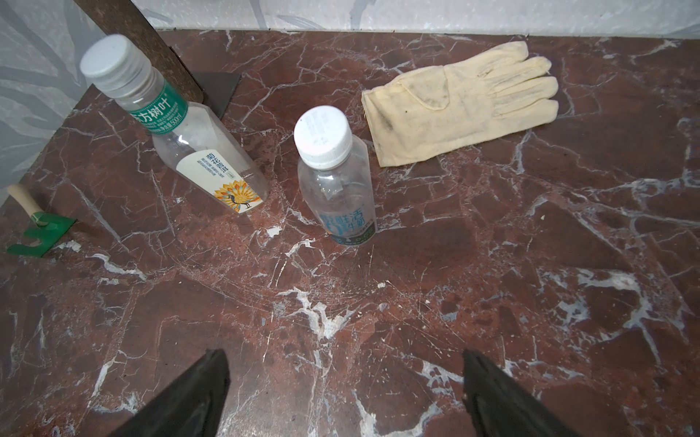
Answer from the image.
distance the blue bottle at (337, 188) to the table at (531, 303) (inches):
9
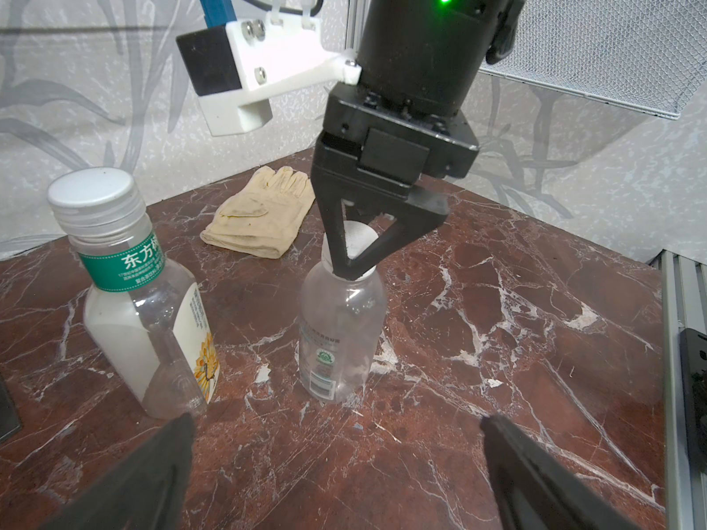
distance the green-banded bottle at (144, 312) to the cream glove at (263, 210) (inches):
13
